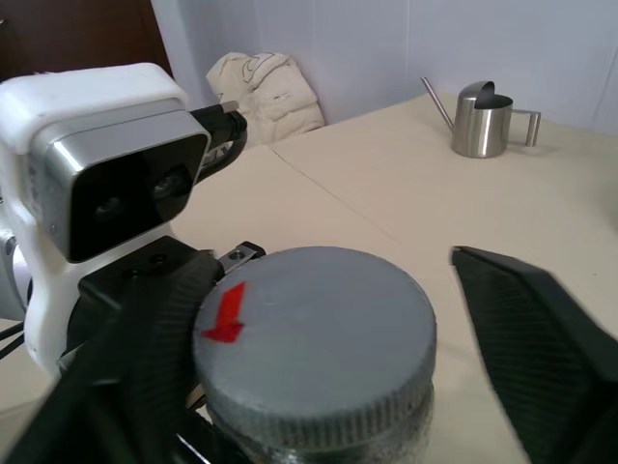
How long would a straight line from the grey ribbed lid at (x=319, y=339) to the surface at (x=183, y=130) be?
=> Around 6.5 cm, point to point.
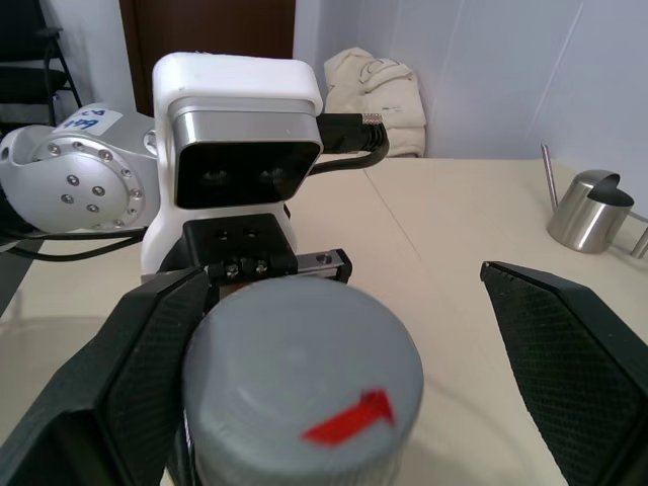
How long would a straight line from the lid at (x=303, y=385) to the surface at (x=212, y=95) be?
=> Around 7.5 cm, point to point.
